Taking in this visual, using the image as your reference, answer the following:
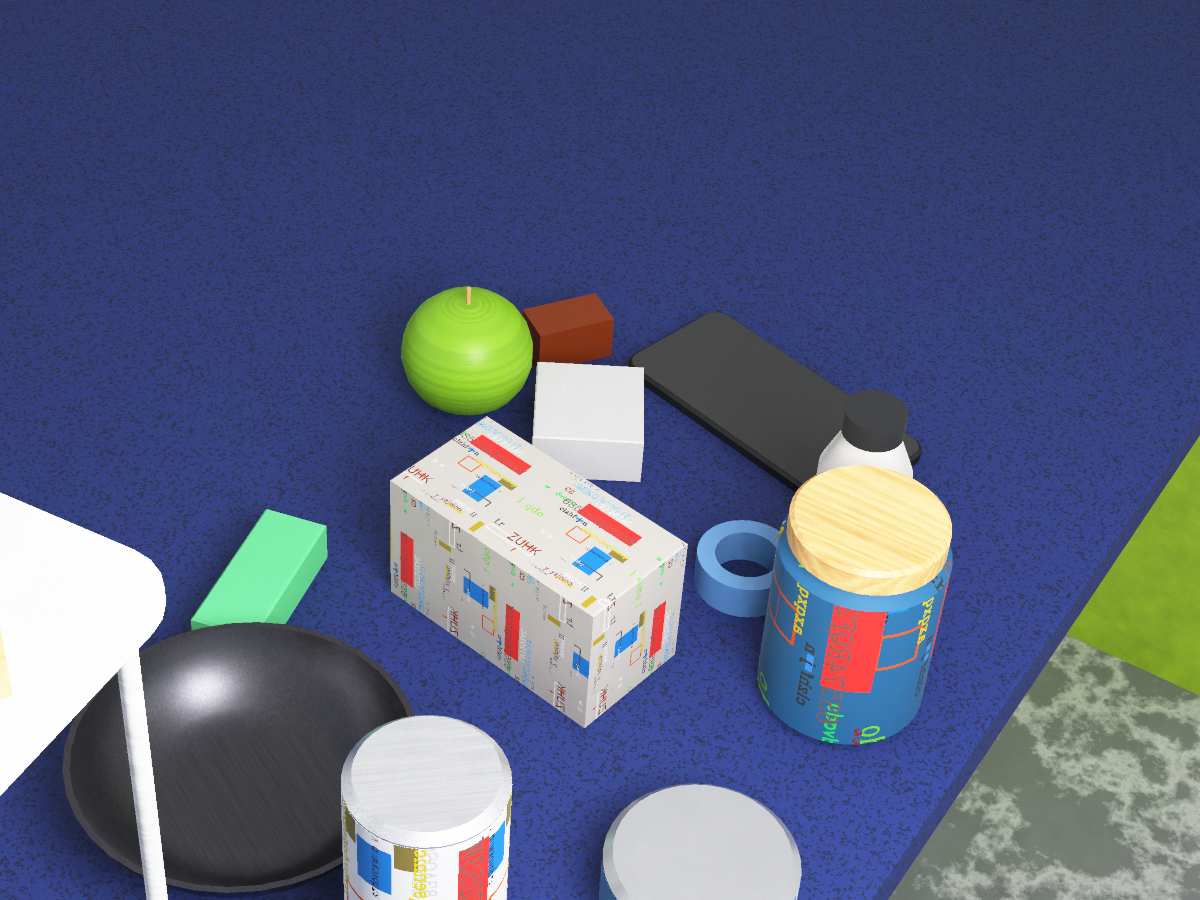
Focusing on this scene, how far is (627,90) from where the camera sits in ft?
4.742

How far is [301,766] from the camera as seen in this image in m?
0.995

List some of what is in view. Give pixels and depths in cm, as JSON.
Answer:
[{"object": "block", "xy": [570, 330], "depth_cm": 121.0}]

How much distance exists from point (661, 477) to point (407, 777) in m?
0.355

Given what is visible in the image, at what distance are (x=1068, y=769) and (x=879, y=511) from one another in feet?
4.291

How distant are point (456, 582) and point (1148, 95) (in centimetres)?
68.9

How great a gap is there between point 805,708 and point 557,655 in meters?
0.117

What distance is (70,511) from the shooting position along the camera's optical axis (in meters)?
1.116

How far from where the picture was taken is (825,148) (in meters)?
1.407

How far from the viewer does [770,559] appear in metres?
1.108

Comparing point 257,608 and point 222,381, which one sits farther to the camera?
point 222,381

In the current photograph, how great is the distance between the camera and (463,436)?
1.062 metres

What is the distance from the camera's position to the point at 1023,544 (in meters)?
1.139

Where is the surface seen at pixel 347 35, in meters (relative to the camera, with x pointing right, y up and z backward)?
(-0.170, 0.279, -1.477)

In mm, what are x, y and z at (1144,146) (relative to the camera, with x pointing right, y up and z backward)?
(355, 198, -1431)

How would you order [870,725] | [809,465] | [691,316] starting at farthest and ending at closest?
1. [691,316]
2. [809,465]
3. [870,725]

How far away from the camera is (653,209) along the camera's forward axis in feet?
4.414

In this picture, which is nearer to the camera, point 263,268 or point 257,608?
point 257,608
